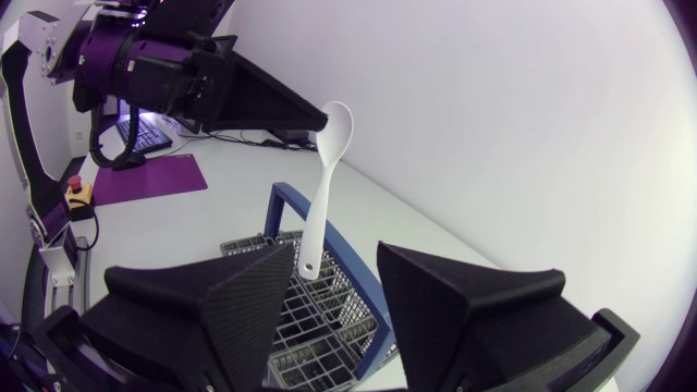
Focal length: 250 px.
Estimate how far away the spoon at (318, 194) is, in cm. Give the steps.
Physical size: about 12.6 cm
Endpoints: (300, 275), (341, 102)
Apparent size = sqrt((341 - 300)^2 + (275 - 102)^2) = 178 px
Depth = focal length * physical size / apparent size = 250 * 12.6 / 178 = 17.7 cm
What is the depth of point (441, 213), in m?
0.73
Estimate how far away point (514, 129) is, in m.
0.53
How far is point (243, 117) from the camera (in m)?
0.14
